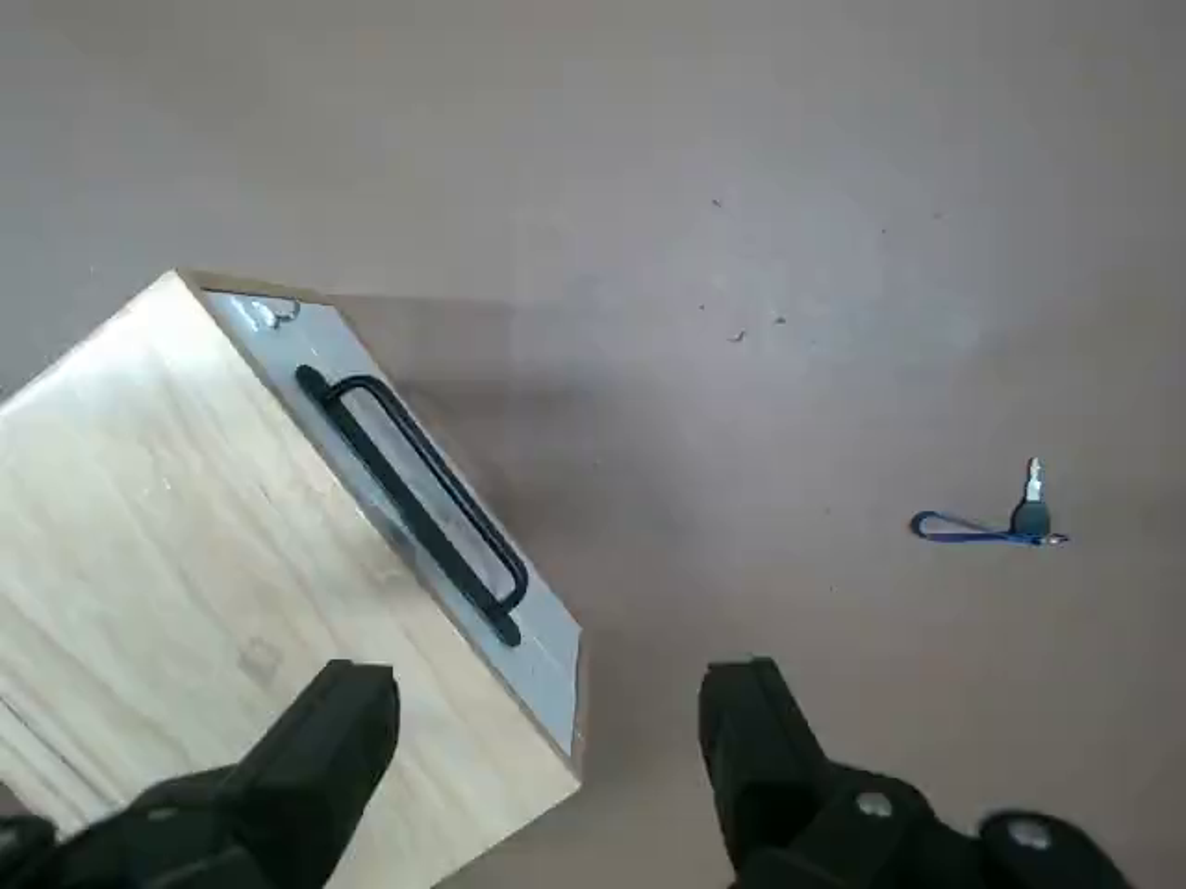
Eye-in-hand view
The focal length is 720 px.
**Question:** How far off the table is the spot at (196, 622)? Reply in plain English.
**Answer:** It's 21.1 centimeters up.

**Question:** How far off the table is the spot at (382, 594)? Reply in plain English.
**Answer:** It's 20.9 centimeters up.

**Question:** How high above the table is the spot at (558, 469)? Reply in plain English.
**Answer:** It's 0.0 centimeters up.

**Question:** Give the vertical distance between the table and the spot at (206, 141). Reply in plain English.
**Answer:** It's 0.0 centimeters up.

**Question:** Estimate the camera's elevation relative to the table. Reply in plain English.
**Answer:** It's 56.8 centimeters up.

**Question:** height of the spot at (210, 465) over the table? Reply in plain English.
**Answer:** It's 20.8 centimeters up.

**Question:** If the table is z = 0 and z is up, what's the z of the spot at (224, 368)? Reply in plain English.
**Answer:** Its height is 20.7 centimeters.

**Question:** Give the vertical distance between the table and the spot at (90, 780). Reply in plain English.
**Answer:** Its height is 21.3 centimeters.

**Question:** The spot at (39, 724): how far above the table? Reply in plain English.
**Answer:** It's 21.4 centimeters up.

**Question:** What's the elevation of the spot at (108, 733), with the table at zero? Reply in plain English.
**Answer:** It's 21.3 centimeters up.

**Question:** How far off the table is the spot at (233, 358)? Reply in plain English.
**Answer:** It's 20.6 centimeters up.

